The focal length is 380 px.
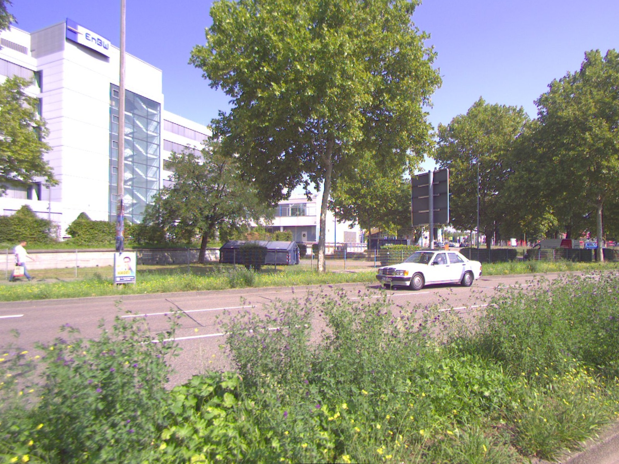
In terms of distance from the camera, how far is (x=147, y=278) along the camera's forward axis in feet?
43.8

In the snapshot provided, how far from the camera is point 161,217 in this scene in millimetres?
27694

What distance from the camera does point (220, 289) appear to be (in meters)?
12.3

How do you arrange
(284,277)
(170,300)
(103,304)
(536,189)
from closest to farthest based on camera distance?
(103,304)
(170,300)
(284,277)
(536,189)

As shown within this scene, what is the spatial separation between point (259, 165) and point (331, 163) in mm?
3357

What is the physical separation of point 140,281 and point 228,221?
16805 mm

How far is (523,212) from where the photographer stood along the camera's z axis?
32607 millimetres

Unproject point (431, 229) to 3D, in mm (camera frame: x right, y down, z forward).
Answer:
(6277, -110, 19204)

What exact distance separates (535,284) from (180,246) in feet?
94.8

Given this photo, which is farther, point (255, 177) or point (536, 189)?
point (536, 189)

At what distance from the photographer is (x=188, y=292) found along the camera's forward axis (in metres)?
11.9

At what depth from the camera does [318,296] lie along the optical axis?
10584mm

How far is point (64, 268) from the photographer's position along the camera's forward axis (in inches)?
868

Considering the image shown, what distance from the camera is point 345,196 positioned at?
4077 cm

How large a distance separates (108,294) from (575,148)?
2791 cm

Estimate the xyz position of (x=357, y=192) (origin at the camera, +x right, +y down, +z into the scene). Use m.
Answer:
(5.22, -4.12, 40.79)

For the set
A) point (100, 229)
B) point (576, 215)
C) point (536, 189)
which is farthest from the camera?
point (576, 215)

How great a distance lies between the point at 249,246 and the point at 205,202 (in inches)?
247

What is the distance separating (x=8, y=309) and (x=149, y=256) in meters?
23.5

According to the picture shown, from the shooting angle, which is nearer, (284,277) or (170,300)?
(170,300)

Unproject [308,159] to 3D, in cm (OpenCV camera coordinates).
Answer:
(-5, -333, 1812)

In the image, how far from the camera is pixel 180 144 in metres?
28.4
